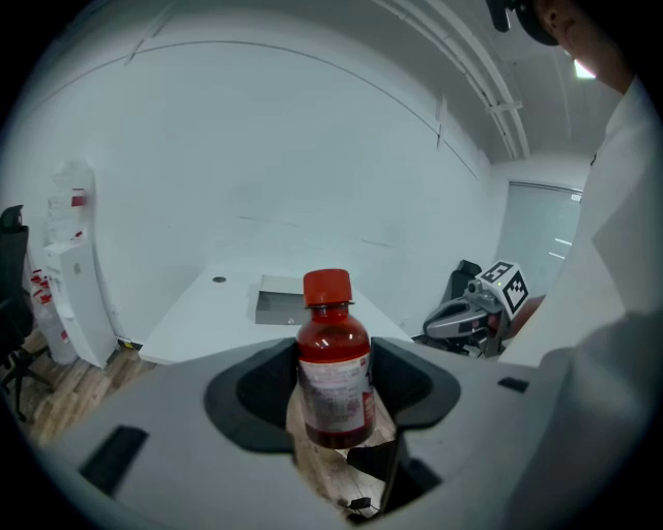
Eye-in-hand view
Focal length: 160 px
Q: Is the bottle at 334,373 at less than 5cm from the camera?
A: nope
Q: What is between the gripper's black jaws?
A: A red bottle with a white label
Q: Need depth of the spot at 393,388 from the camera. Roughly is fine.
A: about 6cm
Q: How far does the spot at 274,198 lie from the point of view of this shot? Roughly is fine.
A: about 68cm
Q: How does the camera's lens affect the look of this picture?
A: It gives a wide fisheye view with curved lines and dark corners.
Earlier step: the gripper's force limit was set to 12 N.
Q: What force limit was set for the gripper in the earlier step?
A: The gripper's force limit was set to 12 N.
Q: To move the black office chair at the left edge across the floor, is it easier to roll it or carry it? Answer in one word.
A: Roll
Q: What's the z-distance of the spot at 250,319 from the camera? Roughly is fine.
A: about 44cm
